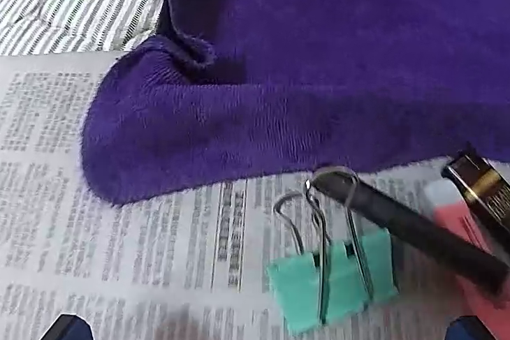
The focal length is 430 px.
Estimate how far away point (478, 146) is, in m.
0.173
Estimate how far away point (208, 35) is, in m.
0.212
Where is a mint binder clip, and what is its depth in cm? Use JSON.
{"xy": [321, 287], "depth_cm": 13.6}
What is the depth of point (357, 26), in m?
0.225
